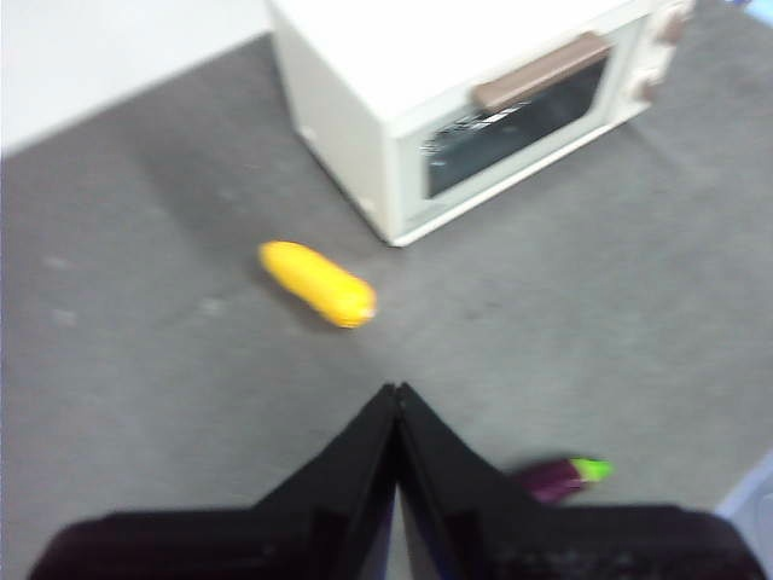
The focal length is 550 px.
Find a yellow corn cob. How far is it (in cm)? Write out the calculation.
Pixel: (342, 296)
Endpoints: (304, 300), (329, 260)
Size in the image = √((329 - 304)² + (300 - 260)²) = 47 px
Actual size ≈ 4.7 cm
Distance from the camera = focal length × actual size / size in the image = 550 × 4.7 / 47 = 55.0 cm
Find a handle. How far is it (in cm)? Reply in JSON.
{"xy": [500, 93], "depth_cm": 43.1}
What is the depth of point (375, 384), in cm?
51.5
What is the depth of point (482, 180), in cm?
56.3
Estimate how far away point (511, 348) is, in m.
0.528
